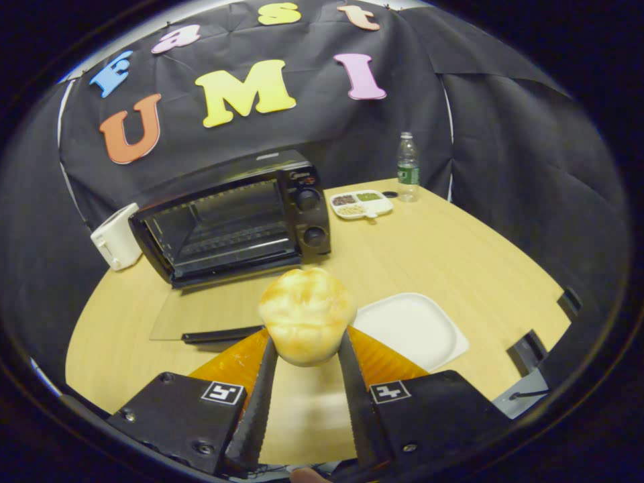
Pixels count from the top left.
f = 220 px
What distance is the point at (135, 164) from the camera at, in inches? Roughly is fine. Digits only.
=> 22
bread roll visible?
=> yes
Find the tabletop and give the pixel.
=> (446, 248)
